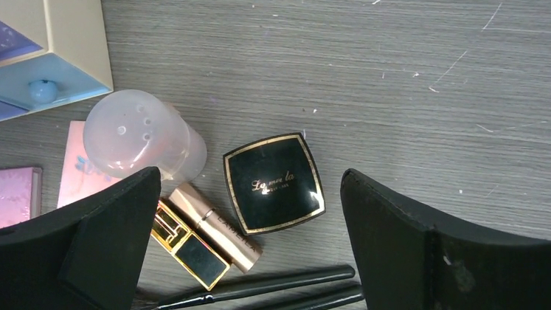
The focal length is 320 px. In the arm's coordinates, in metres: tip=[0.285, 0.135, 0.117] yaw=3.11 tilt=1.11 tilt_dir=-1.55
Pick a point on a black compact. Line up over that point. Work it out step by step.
Black compact: pixel (272, 175)
Where the gripper would land: (261, 188)
Offset right in the picture ≈ 0.008 m
Offset up in the picture ≈ 0.008 m
Picture right, in the arm's axes = (cos(yaw), sin(yaw)) = (cos(3.11), sin(3.11)) = (-1.000, 0.032)
Picture up, in the arm's axes = (-sin(yaw), cos(yaw)) = (-0.032, -1.000)
Move = offset right × picture right + offset up × picture up = 0.008 × (-1.000, 0.032) + 0.008 × (-0.032, -1.000) = (-0.008, -0.008) m
Goal = tip + move = (0.285, 0.135) + (-0.008, -0.008) = (0.277, 0.127) m
Distance to move = √((-0.008)² + (-0.008)²) = 0.011 m
Lined up before moving (within 0.02 m)? 0.011 < 0.02, so yes
